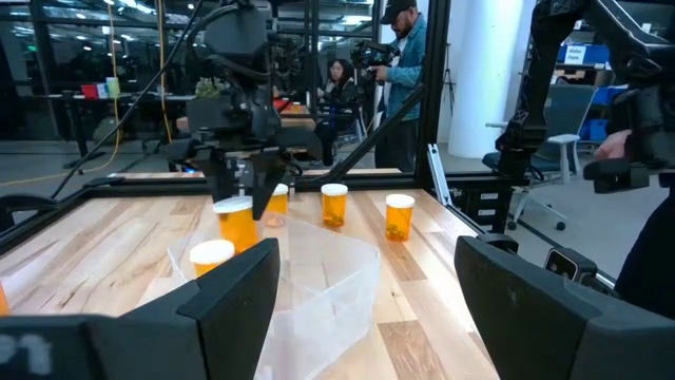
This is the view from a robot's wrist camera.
<question>Can you measure point (41, 89) to point (499, 90)? Use m. Round it. Return JSON.</question>
<answer>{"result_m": 4.9}</answer>
<question>Figure out whether point (516, 347) or point (499, 90) is nearer the camera. Return JSON.</question>
<answer>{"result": "point (516, 347)"}</answer>
<question>Tell me whether point (493, 260) is closer to the camera than point (583, 223). Return JSON.</question>
<answer>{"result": true}</answer>
<question>am i right that point (41, 89) is further from camera than point (539, 258)
Return JSON.</question>
<answer>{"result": true}</answer>
<question>Find the real distance, not the image one, between point (583, 223) and point (516, 347). Use m. Round it. Return JSON.</question>
<answer>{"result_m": 3.0}</answer>
